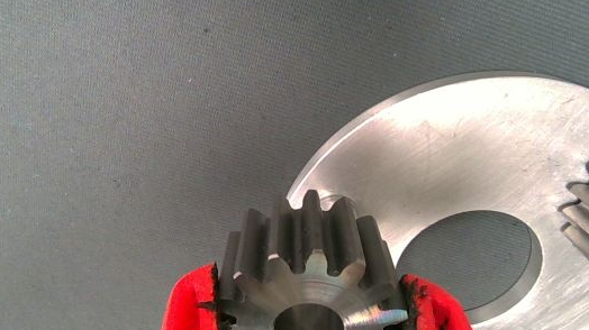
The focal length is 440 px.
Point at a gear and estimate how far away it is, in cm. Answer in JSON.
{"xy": [310, 293], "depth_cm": 8.4}
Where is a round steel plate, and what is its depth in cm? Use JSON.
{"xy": [476, 141], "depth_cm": 13.4}
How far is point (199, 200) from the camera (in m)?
0.155
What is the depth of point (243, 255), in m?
0.087
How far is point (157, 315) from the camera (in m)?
0.179
